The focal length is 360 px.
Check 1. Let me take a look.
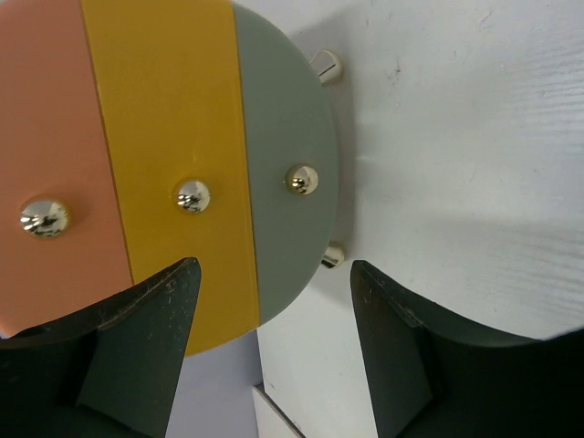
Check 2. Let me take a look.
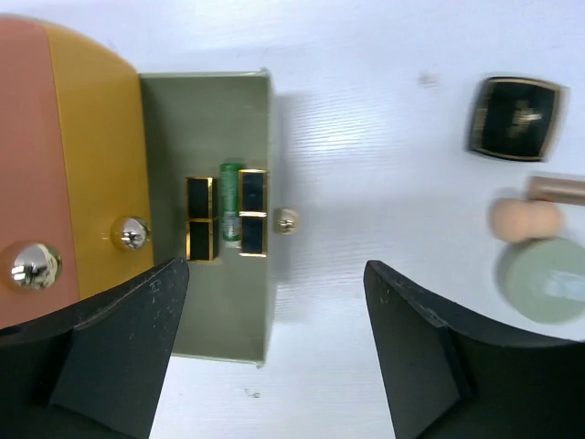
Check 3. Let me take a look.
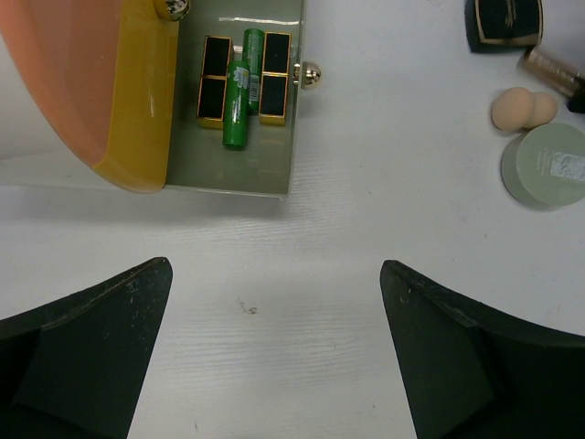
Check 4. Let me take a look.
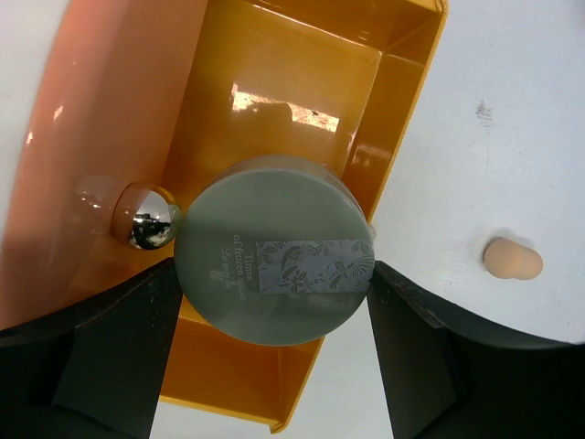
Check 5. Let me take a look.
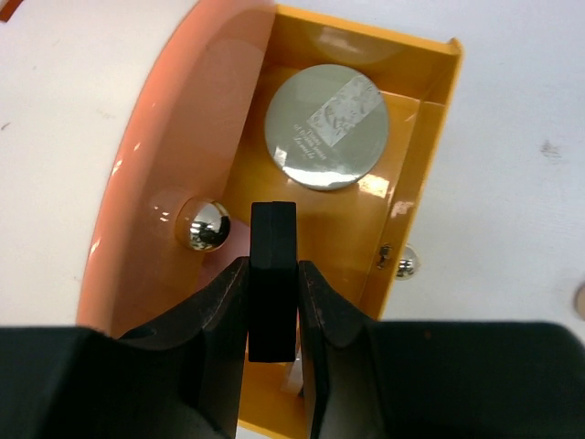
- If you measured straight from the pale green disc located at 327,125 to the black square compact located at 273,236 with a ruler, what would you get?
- around 10.3cm
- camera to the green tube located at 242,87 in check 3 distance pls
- around 29.0cm
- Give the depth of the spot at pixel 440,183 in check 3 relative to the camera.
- around 34.1cm
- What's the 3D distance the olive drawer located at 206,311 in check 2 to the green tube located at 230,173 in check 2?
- around 12.3cm
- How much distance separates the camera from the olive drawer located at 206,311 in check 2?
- around 31.7cm
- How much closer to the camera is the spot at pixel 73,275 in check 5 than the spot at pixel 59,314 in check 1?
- 8.0cm
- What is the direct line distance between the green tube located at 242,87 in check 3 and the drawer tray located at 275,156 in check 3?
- around 6.3cm
